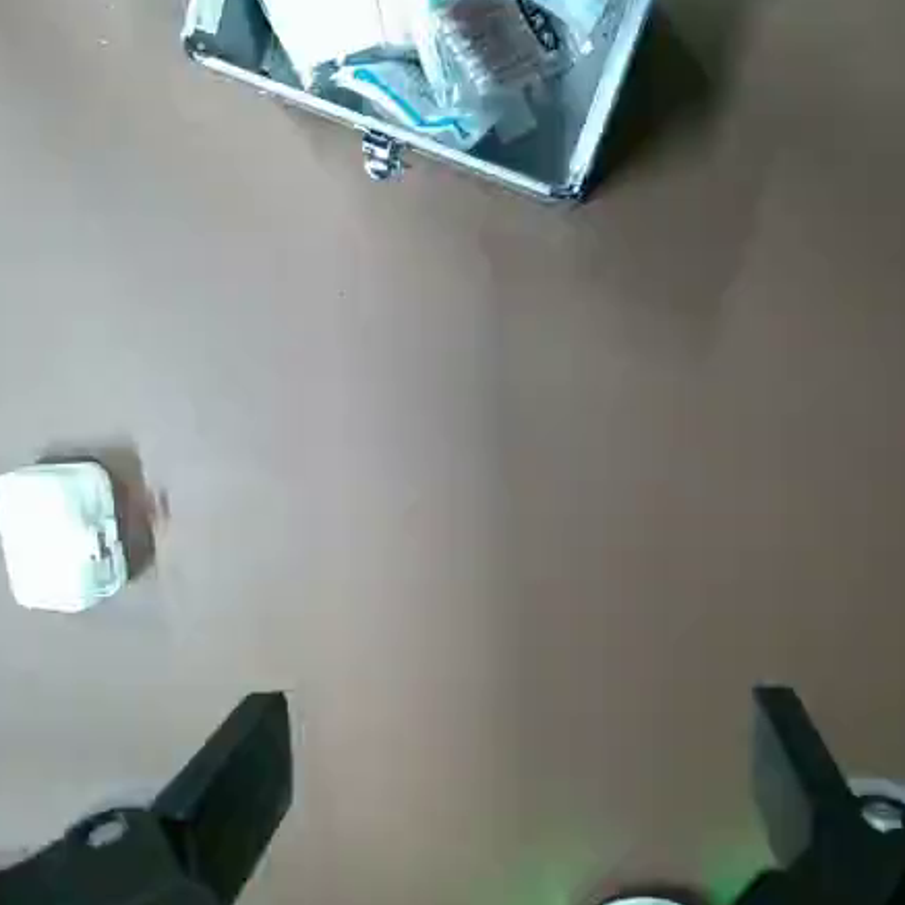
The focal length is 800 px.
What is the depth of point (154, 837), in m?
0.095
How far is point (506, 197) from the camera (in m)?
0.596
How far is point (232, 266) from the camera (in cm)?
60.8
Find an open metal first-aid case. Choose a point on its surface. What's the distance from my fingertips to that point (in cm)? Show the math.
Where the fingertips would meet: at (528, 698), depth ≈ 15.6 cm
Open metal first-aid case: at (423, 40), depth ≈ 51.5 cm
Forward = object depth - fingertip depth = 51.5 - 15.6 = 35.9 cm
Right of the fingertips ≈ -8.7 cm
Down from the fingertips ≈ -29.8 cm
Distance = √(forward² + right² + down²) = √(35.9² + (-8.7)² + (-29.8)²) = 47.5 cm
